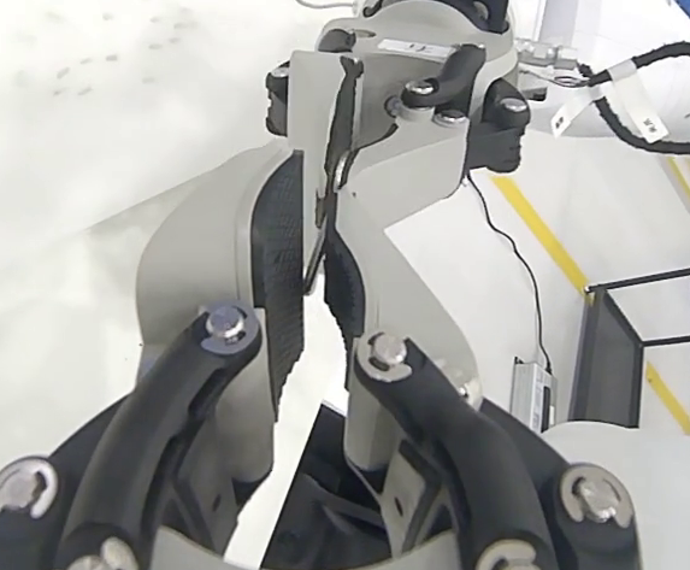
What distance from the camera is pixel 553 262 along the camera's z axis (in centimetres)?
225.8

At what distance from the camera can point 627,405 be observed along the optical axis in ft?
7.544

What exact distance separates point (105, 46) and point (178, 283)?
0.807 ft

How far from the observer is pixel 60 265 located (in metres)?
0.258

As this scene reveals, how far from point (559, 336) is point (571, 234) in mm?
493

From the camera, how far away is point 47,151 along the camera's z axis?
25.6 cm

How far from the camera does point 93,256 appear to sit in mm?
269

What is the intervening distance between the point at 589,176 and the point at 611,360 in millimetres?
917

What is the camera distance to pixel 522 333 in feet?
6.510

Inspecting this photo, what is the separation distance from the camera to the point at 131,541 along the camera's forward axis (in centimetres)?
6.5

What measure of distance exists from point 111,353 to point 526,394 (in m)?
1.662

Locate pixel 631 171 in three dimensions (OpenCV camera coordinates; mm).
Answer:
(1570, -617, 3163)

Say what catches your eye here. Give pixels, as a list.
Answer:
- thin key (335,148)

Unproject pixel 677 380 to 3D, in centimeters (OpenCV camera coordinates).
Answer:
(164.1, 46.6, 297.7)

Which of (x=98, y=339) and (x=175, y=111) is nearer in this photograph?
(x=98, y=339)

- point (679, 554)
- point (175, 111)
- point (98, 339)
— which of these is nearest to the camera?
point (98, 339)

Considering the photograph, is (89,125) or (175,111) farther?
(175,111)

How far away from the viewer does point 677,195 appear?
364.9cm
